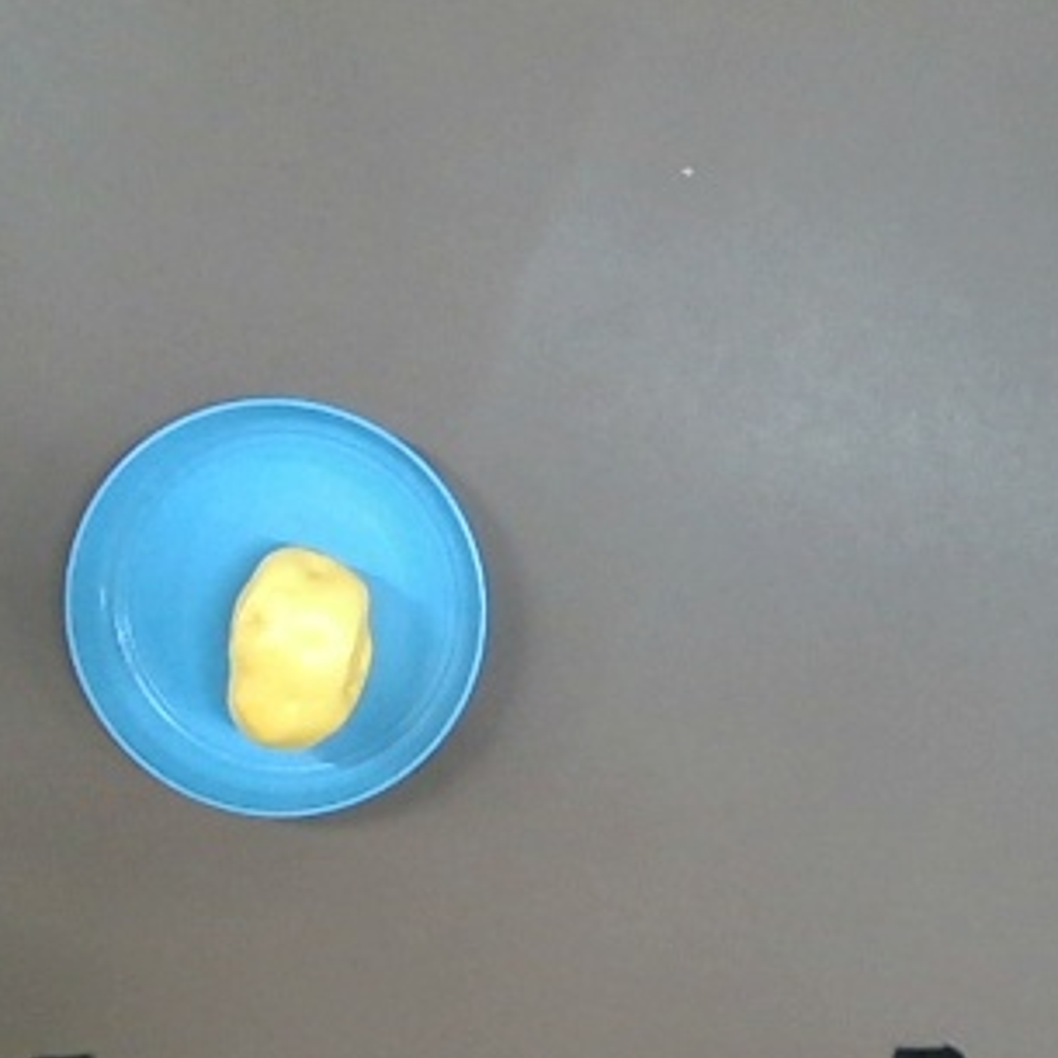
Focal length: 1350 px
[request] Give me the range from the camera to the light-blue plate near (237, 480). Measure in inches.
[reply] 25.2 in
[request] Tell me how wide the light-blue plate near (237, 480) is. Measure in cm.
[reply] 19.7 cm
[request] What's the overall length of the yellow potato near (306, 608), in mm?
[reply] 90 mm
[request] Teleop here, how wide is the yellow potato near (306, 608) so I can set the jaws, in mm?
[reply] 63 mm
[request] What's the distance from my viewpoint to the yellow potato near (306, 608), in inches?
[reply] 23.6 in
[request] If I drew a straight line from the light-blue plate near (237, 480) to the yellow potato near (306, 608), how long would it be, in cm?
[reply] 8.3 cm
